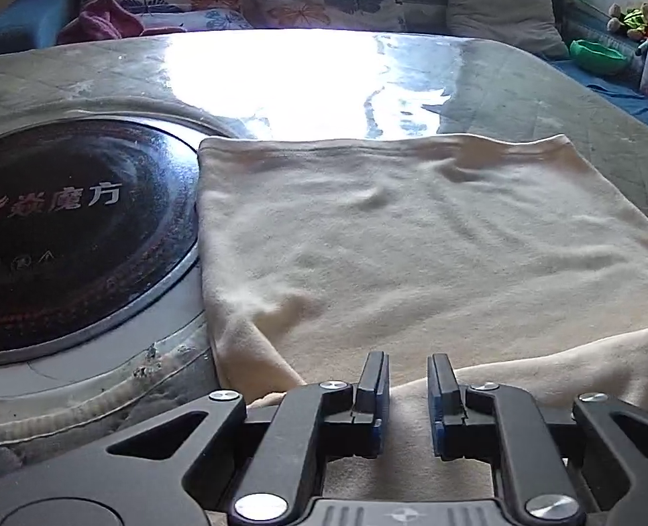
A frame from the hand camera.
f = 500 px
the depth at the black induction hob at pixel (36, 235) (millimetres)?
242
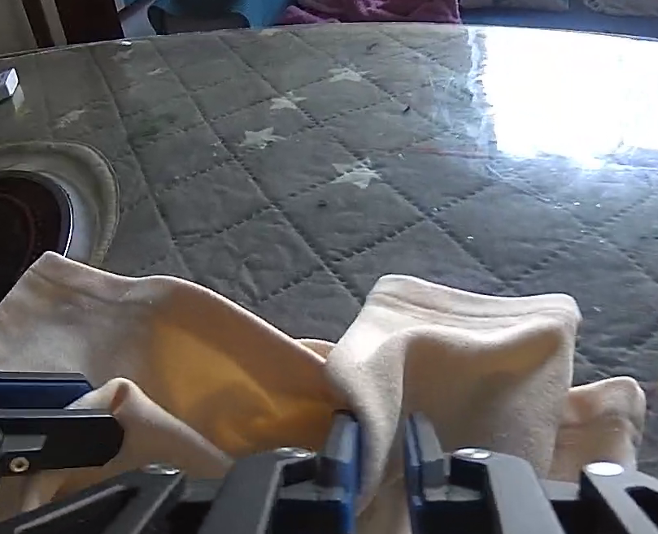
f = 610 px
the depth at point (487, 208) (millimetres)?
267
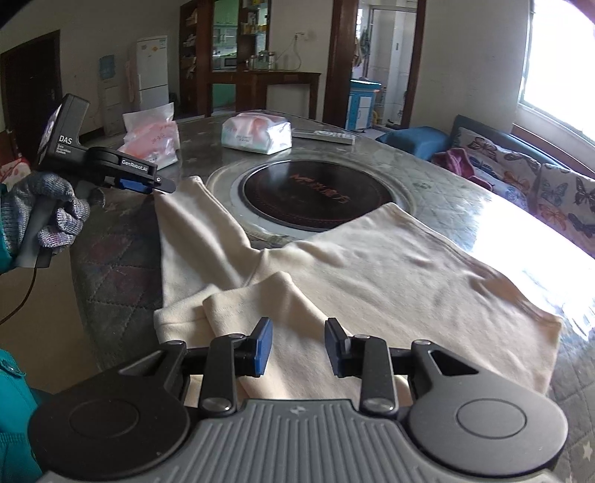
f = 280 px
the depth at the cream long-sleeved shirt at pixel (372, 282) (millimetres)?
248
